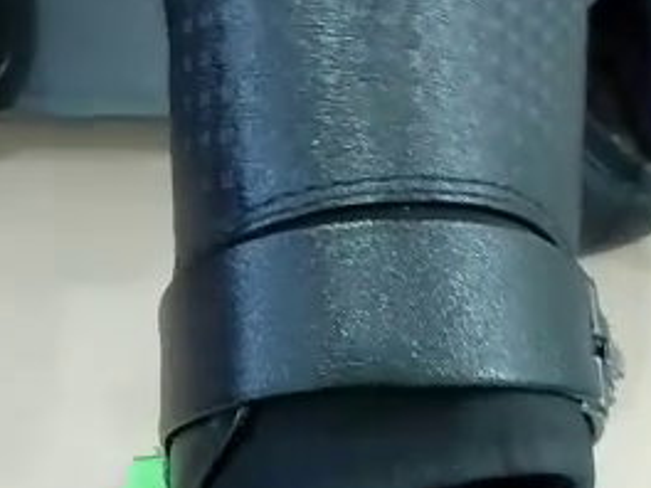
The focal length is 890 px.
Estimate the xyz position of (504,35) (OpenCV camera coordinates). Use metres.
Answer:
(0.024, -0.028, 0.117)

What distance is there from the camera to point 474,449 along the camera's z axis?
0.101 metres

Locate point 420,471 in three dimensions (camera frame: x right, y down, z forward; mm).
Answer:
(11, 26, 100)

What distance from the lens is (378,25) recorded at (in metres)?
0.112

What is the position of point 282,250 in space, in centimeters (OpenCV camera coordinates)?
(-0.5, 0.1, 10.7)

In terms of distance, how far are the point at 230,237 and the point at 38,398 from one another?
32.0cm

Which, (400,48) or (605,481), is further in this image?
(605,481)

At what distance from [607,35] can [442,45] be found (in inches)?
13.30

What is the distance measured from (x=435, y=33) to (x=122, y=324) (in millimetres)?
326

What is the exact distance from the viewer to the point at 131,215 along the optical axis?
1.400 feet

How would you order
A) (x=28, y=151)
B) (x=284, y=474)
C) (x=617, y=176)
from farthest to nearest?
1. (x=28, y=151)
2. (x=617, y=176)
3. (x=284, y=474)

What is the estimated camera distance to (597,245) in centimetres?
43.0

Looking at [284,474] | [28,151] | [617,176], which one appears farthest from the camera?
[28,151]

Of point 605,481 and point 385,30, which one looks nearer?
point 385,30

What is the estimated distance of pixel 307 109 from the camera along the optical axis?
0.361 ft

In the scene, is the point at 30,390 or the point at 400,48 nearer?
the point at 400,48

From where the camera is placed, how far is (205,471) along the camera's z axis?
0.106 m

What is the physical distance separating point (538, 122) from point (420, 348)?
37 mm

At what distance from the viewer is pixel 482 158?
0.111 m

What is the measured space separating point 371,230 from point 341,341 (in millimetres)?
14

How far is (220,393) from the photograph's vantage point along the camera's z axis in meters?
0.106

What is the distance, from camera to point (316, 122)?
109 mm

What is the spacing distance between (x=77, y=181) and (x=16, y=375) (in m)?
0.100
